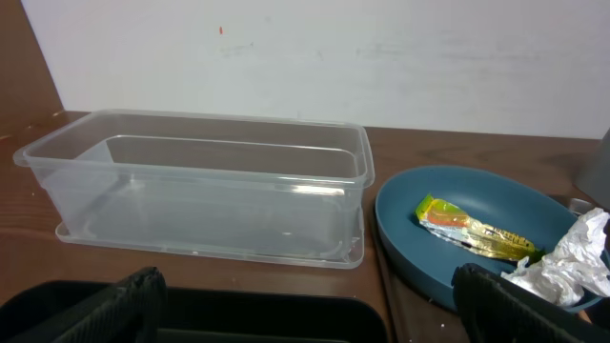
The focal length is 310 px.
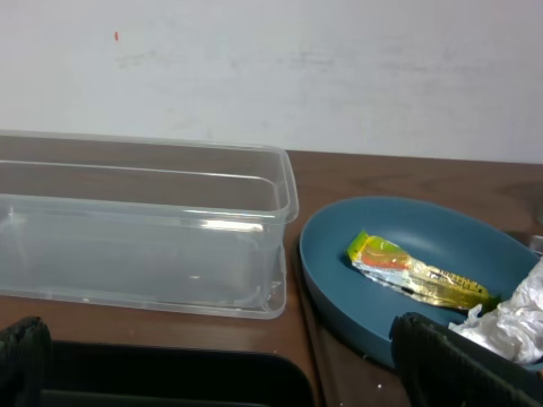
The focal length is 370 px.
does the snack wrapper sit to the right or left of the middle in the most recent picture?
right
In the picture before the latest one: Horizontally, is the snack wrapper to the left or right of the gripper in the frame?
right
